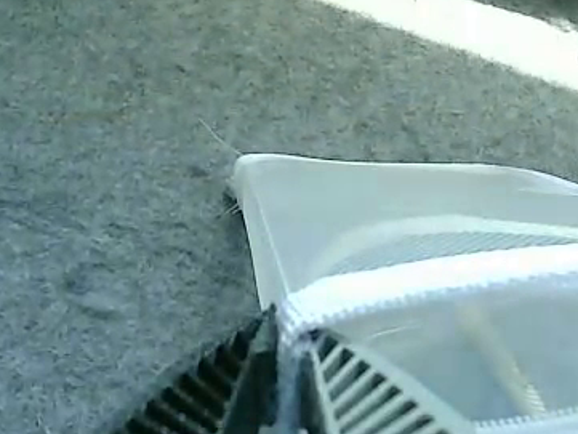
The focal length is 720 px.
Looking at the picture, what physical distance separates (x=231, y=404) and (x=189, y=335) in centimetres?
18.5

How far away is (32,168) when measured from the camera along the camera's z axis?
0.313 metres

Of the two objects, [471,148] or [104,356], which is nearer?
[104,356]

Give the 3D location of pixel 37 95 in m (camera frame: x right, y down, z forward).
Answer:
(-0.113, -0.055, 0.328)

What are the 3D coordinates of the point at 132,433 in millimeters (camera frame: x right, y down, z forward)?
(-21, 29, 98)

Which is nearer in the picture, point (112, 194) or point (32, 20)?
point (112, 194)

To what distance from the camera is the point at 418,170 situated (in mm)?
331

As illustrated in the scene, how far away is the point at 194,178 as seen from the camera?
320mm

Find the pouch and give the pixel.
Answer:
(509, 249)

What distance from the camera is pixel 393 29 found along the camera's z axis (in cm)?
36.8

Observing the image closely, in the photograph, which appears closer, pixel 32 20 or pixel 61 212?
pixel 61 212

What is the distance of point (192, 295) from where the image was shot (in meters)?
0.297

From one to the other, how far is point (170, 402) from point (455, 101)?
0.914ft

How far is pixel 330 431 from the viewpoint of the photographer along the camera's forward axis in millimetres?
102

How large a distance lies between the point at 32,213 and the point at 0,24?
99 millimetres

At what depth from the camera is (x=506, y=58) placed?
1.209 ft

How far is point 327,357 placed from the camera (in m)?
0.122

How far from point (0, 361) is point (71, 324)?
0.029 meters
